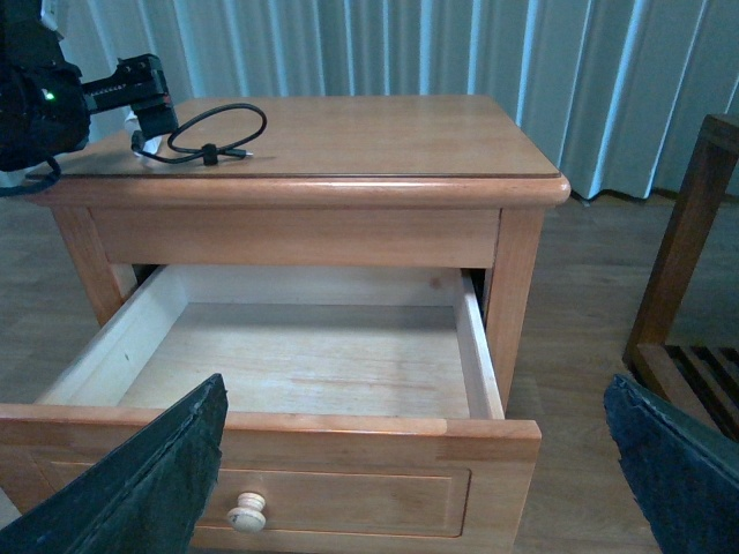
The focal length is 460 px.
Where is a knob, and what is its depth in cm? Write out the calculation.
Position in the image: (247, 518)
Edge pixels: (228, 513), (261, 513)
Span in the image = 261 - 228 = 33 px
Actual span ~ 2.1 cm
Depth = focal length * actual span / span in the image = 460 * 2.1 / 33 = 29.3 cm
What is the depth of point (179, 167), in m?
0.411
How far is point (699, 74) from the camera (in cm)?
146.0
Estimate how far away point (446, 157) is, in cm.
42.6
